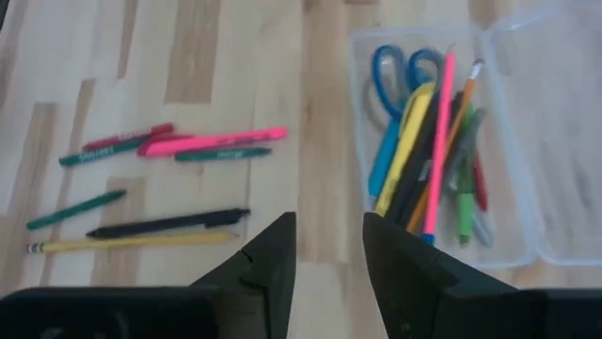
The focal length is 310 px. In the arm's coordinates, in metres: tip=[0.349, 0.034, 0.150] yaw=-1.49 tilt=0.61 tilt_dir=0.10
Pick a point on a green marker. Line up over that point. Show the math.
Green marker: at (114, 196)
Where the gripper would land: (317, 241)
Offset right in the picture: about -0.184 m
Offset up in the picture: about 0.039 m
Picture right, in the arm's axes = (cos(yaw), sin(yaw)) = (cos(-1.49), sin(-1.49)) = (0.081, -0.997)
Picture up, in the arm's axes = (-sin(yaw), cos(yaw)) = (0.997, 0.081)
Move = offset right * picture right + offset up * picture up = -0.184 * (0.081, -0.997) + 0.039 * (0.997, 0.081) = (0.024, 0.187) m
Goal = tip + move = (0.349, 0.034) + (0.024, 0.187) = (0.373, 0.221) m
Length of the move = sqrt(0.024^2 + 0.187^2) = 0.189 m
Lined up before moving (within 0.02 m)? 0.189 >= 0.02, so no
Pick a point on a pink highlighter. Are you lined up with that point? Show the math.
Pink highlighter: at (166, 145)
Where the gripper would land: (317, 241)
Offset right in the picture: about -0.139 m
Offset up in the picture: about 0.085 m
Picture right, in the arm's axes = (cos(yaw), sin(yaw)) = (cos(-1.49), sin(-1.49)) = (0.081, -0.997)
Picture up, in the arm's axes = (-sin(yaw), cos(yaw)) = (0.997, 0.081)
Move = offset right * picture right + offset up * picture up = -0.139 * (0.081, -0.997) + 0.085 * (0.997, 0.081) = (0.073, 0.145) m
Goal = tip + move = (0.349, 0.034) + (0.073, 0.145) = (0.422, 0.179) m
Length of the move = sqrt(0.073^2 + 0.145^2) = 0.162 m
Lined up (within 0.02 m)? 0.162 >= 0.02, so no
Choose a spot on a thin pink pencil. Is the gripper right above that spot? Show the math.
Thin pink pencil: at (450, 56)
Where the gripper would land: (317, 241)
Offset right in the picture: about 0.111 m
Offset up in the picture: about 0.149 m
Picture right, in the arm's axes = (cos(yaw), sin(yaw)) = (cos(-1.49), sin(-1.49)) = (0.081, -0.997)
Picture up, in the arm's axes = (-sin(yaw), cos(yaw)) = (0.997, 0.081)
Move = offset right * picture right + offset up * picture up = 0.111 * (0.081, -0.997) + 0.149 * (0.997, 0.081) = (0.158, -0.099) m
Goal = tip + move = (0.349, 0.034) + (0.158, -0.099) = (0.507, -0.065) m
Length of the move = sqrt(0.158^2 + (-0.099)^2) = 0.186 m
Lined up (within 0.02 m)? 0.186 >= 0.02, so no
